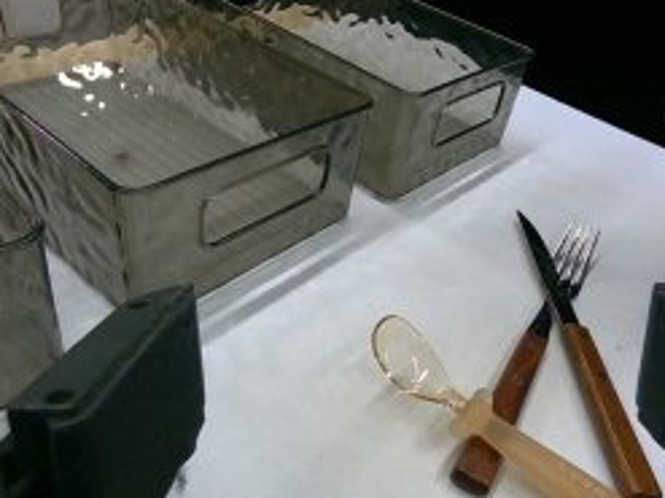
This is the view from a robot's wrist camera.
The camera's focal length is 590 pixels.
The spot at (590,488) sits 22 cm from the camera.
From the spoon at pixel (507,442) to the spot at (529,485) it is 2 cm.
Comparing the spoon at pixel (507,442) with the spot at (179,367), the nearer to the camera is the spot at (179,367).
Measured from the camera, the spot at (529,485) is 23 cm away.
